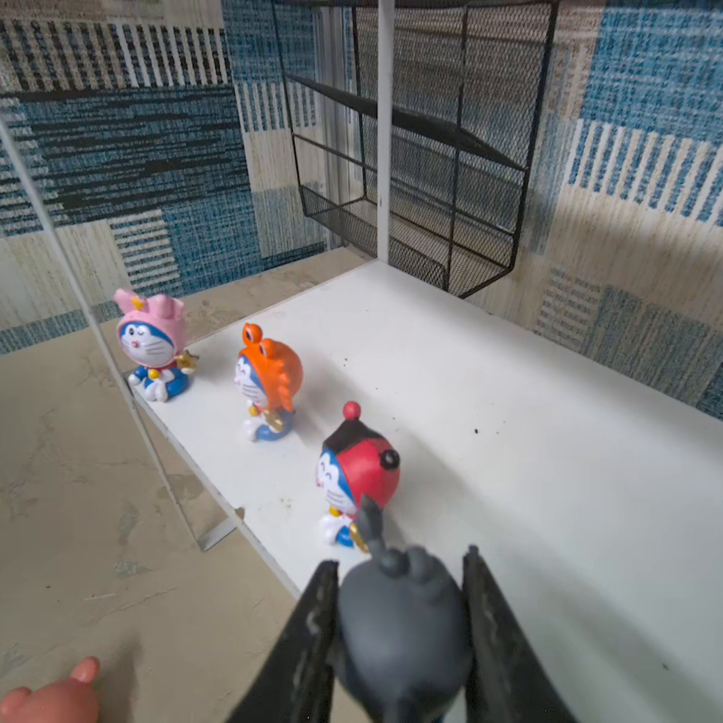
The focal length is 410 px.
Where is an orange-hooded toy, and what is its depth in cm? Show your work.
Pixel: (268, 370)
Endpoints: (235, 378), (297, 391)
Apparent size = √((297 − 235)² + (391 − 378)²) = 63 px
True size ≈ 2.6 cm
Depth = focal length × true size ÷ apparent size = 410 × 2.6 ÷ 63 = 16.9 cm
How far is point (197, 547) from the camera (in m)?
0.320
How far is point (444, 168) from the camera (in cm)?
57.3
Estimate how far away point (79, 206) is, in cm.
54.3
